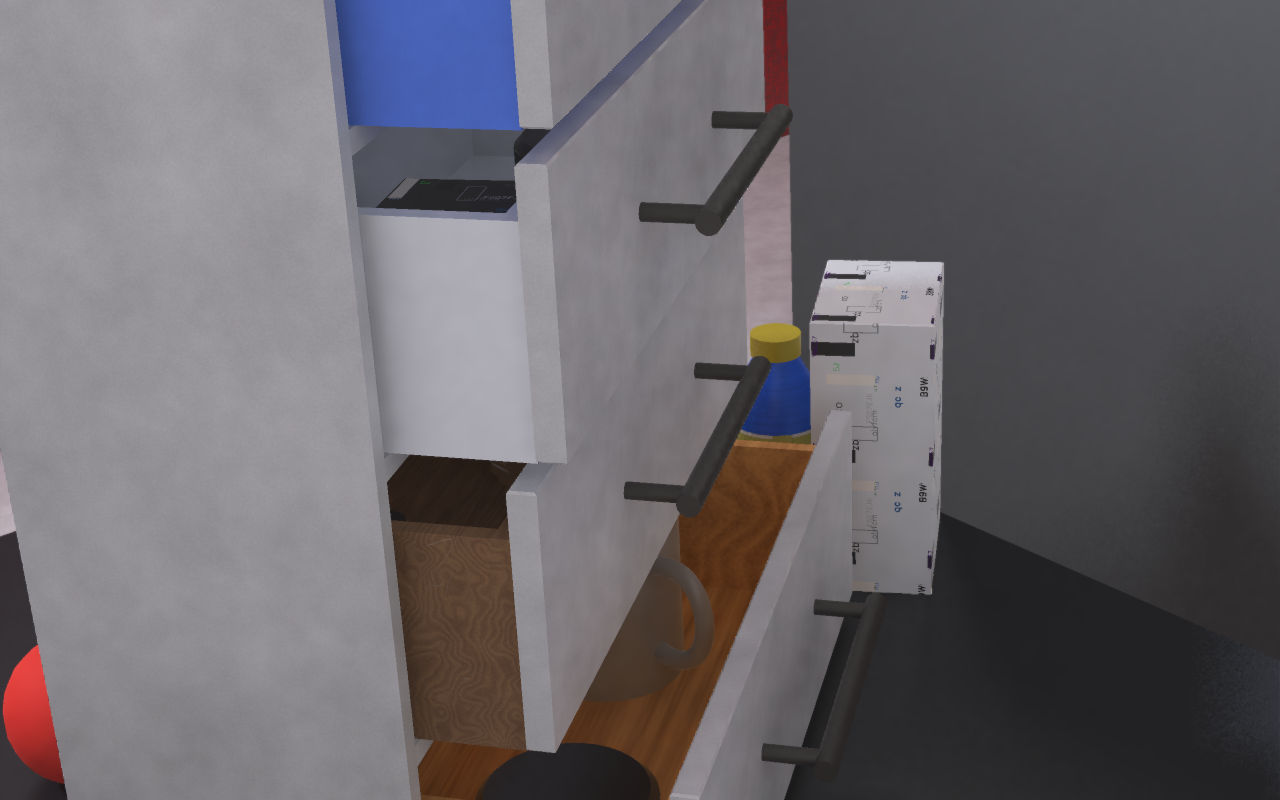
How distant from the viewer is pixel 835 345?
1117mm

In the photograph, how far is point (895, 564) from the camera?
1166 millimetres

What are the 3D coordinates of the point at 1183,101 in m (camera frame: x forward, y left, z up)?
(1.347, -0.360, 0.198)

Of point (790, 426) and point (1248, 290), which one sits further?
point (1248, 290)

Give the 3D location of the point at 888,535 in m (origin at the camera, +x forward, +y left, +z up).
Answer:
(1.159, -0.142, -0.077)

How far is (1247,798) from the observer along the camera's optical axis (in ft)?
3.209

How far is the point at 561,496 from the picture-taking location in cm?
78.1

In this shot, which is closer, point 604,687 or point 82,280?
point 82,280

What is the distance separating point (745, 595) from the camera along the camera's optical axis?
1.155m

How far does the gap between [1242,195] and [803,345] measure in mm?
477

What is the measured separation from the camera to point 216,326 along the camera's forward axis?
29.07 inches

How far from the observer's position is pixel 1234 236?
4.419 ft

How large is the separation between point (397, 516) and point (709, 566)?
0.800 feet

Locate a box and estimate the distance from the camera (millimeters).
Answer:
(889, 408), 1127 millimeters

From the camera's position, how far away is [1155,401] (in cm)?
144.2

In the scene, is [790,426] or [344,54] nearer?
[344,54]

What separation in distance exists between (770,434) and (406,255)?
0.497 meters

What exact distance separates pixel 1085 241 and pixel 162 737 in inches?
33.24
